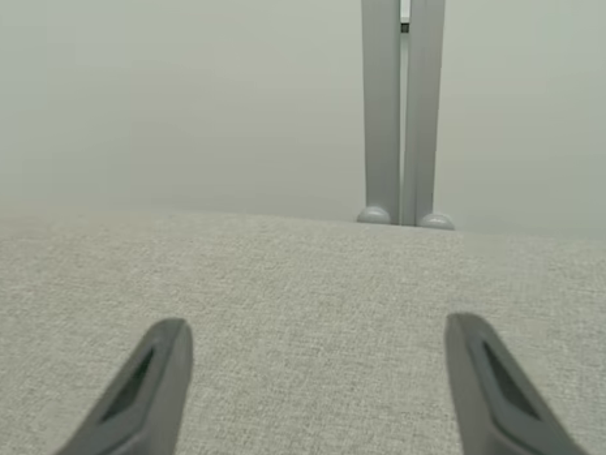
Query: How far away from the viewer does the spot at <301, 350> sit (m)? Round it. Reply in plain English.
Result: The distance from the camera to the spot at <301, 350> is 0.28 metres.
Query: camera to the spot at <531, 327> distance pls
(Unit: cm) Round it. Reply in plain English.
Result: From where the picture was taken, the spot at <531, 327> is about 29 centimetres away.
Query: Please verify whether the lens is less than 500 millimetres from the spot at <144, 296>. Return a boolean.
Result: True
